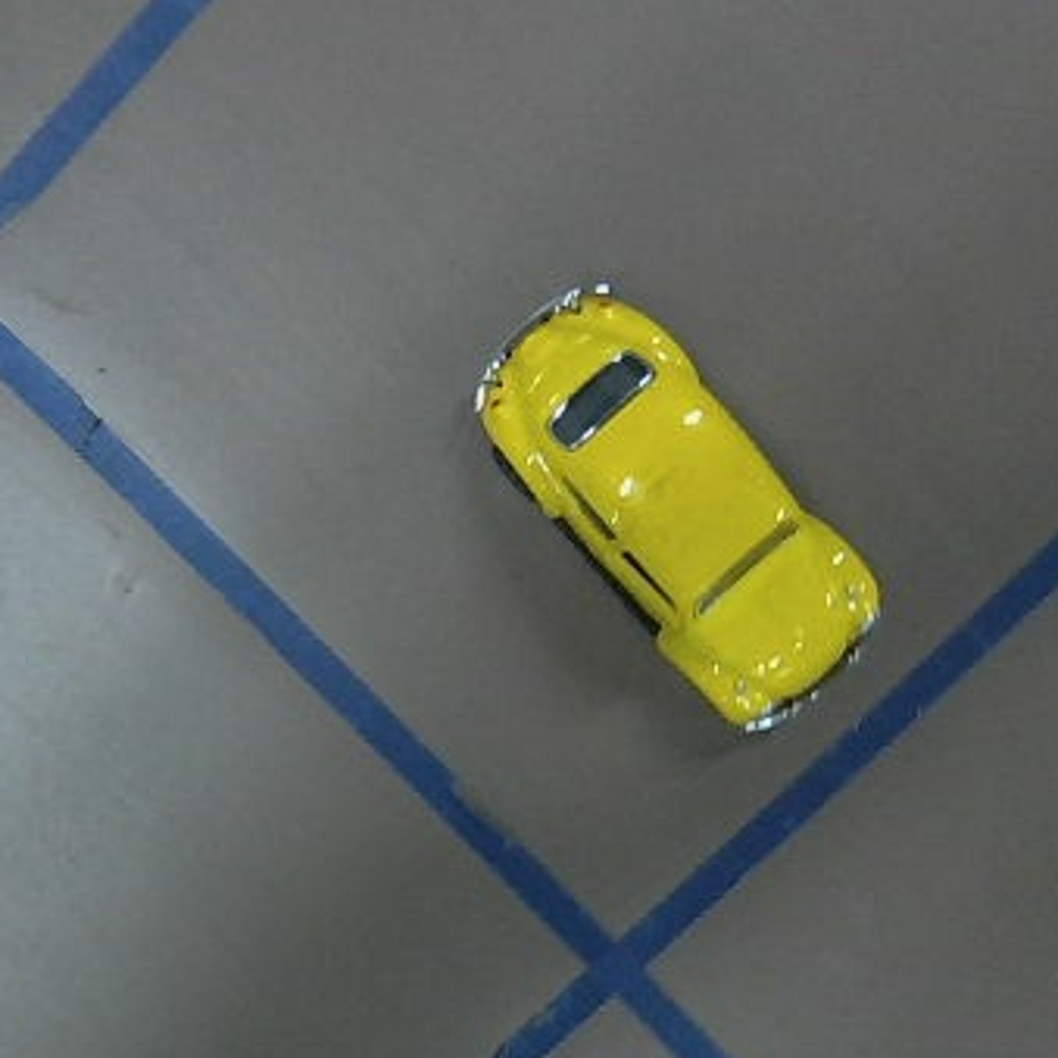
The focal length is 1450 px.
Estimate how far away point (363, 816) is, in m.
0.373
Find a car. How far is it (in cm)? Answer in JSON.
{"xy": [756, 600], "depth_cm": 33.3}
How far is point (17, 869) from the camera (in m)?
0.377
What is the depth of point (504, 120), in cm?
34.4
